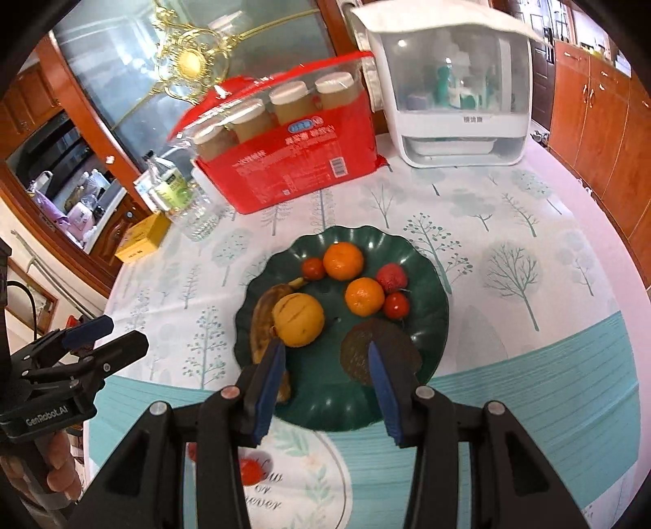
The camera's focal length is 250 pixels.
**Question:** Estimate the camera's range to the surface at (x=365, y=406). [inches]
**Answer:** About 8.1 inches.

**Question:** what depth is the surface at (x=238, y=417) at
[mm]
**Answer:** About 68 millimeters.

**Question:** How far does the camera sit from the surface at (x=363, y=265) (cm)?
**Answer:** About 29.3 centimeters.

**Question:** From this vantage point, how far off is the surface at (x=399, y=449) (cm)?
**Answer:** About 18.6 centimeters.

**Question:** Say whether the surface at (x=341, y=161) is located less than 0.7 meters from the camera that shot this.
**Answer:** Yes.

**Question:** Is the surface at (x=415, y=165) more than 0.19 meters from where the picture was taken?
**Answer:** Yes.

